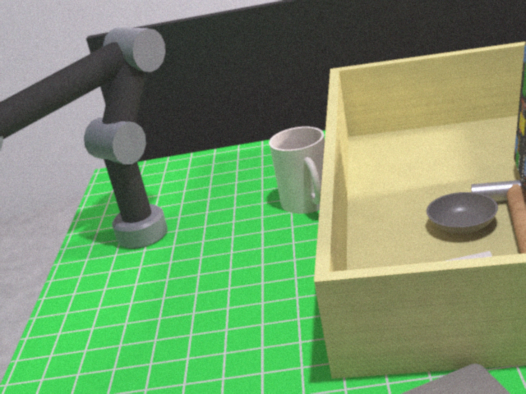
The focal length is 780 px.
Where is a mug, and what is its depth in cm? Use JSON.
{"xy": [298, 167], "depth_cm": 106.8}
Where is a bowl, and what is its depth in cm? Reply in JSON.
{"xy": [462, 212], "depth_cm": 101.3}
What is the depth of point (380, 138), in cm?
127.1
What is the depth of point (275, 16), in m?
1.480
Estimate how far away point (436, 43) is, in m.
1.505
